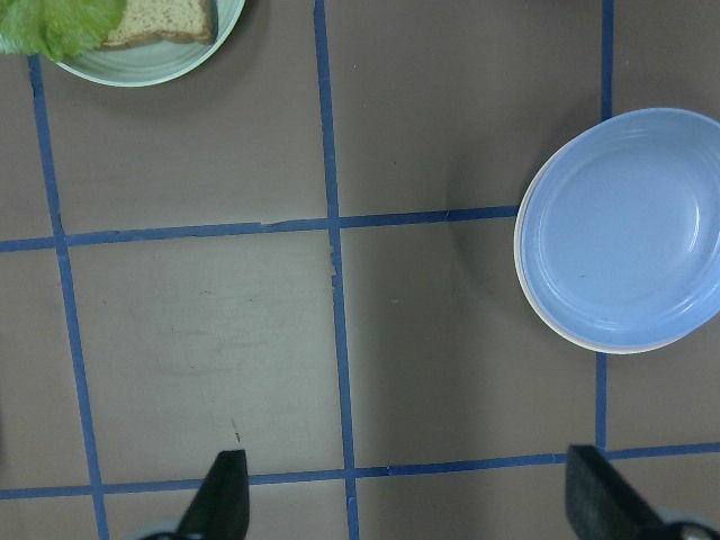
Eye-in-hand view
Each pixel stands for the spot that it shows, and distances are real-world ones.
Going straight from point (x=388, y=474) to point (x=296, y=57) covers 39.6 centimetres.
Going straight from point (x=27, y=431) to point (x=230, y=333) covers 22.3 centimetres.
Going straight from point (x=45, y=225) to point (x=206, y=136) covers 16.6 centimetres.
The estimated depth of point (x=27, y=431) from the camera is 50.4 centimetres.
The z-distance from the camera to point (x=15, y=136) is 45.1 centimetres.
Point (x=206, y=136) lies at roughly 45.4 centimetres from the camera.
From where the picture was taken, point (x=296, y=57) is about 44.2 centimetres away.
